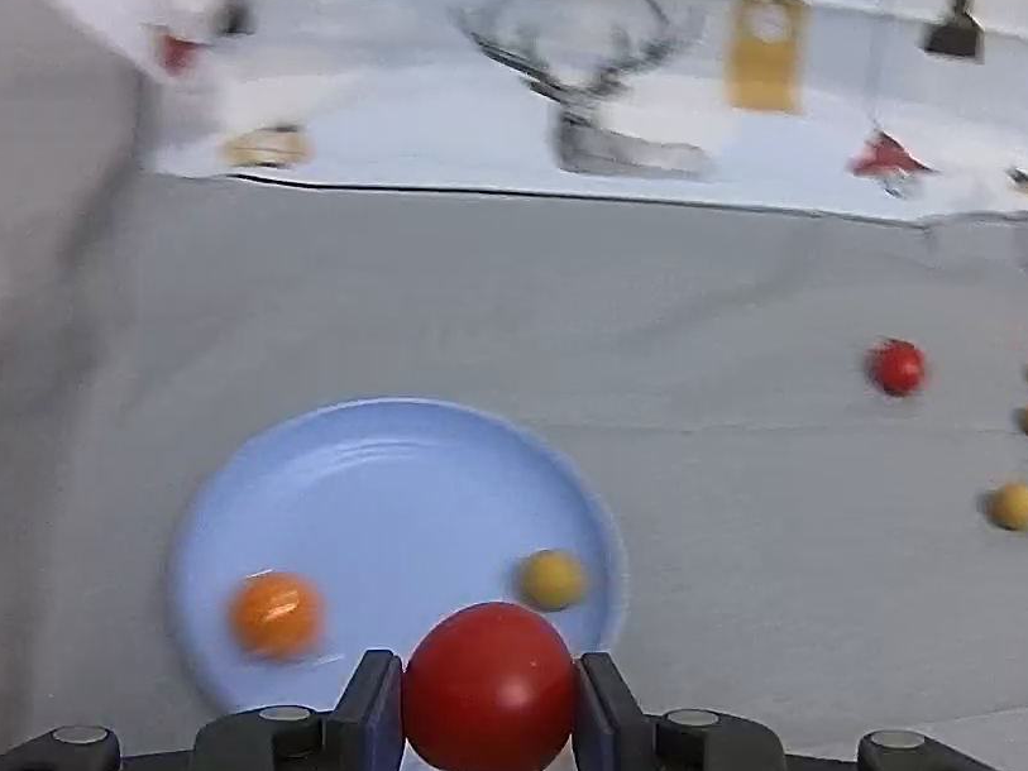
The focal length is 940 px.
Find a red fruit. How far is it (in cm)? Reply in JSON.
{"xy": [489, 709], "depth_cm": 13.6}
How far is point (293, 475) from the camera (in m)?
0.449
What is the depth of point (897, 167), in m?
0.670
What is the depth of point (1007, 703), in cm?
39.3
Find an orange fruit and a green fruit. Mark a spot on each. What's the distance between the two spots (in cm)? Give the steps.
Orange fruit: at (275, 614), depth ≈ 37.5 cm
Green fruit: at (553, 579), depth ≈ 41.0 cm
Offset in the image plane ≈ 11.6 cm
Depth offset = 41.0 − 37.5 = 3.5 cm
Straight-line distance = √(offset in the image plane² + depth offset²) = √(11.6² + 3.5²) = 12.1 cm
